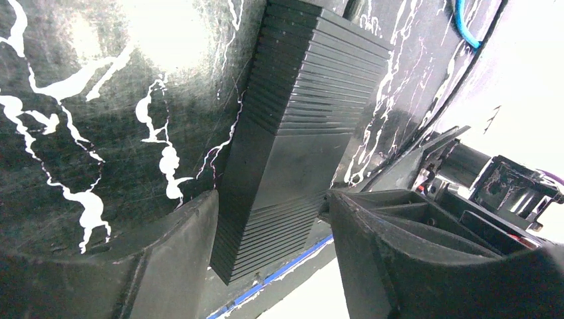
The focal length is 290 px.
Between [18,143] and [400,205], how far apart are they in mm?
216

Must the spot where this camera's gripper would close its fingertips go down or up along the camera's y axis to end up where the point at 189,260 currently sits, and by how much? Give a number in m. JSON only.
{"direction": "down", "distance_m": 0.018}

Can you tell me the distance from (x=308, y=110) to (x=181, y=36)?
5.9 centimetres

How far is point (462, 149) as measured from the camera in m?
0.45

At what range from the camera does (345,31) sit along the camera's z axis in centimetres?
11.7

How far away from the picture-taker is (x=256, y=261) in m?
0.16

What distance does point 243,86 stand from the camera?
12.8 centimetres

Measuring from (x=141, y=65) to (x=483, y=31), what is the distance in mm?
361

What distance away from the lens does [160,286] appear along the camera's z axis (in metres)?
0.08

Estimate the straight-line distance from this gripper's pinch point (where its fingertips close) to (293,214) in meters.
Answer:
0.03

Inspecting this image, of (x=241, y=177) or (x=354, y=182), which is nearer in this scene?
(x=241, y=177)

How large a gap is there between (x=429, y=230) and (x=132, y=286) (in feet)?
0.56

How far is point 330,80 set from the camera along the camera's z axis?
4.97 inches

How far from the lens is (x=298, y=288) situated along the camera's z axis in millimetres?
327

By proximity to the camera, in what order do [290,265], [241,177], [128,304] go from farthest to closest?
[290,265], [241,177], [128,304]

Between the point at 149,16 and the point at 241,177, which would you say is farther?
the point at 241,177

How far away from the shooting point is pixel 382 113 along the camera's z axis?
0.796 feet

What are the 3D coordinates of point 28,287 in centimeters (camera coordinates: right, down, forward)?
(-3.6, 1.8, 4.1)

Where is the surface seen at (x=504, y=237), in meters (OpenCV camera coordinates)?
(0.129, 0.043, 0.161)

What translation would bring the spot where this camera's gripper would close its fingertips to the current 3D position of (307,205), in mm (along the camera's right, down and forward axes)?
(21, 8, 22)

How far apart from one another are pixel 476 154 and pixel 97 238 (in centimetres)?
50.1

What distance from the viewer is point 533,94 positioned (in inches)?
23.11

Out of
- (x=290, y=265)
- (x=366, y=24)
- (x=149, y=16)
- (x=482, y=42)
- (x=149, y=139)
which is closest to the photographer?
(x=149, y=16)

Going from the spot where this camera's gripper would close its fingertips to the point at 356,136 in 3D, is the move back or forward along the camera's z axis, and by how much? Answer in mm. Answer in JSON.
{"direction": "forward", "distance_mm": 81}

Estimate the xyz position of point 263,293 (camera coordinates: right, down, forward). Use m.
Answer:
(-0.012, 0.120, 0.263)

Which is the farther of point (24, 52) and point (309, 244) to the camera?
point (309, 244)

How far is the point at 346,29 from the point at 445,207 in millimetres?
165
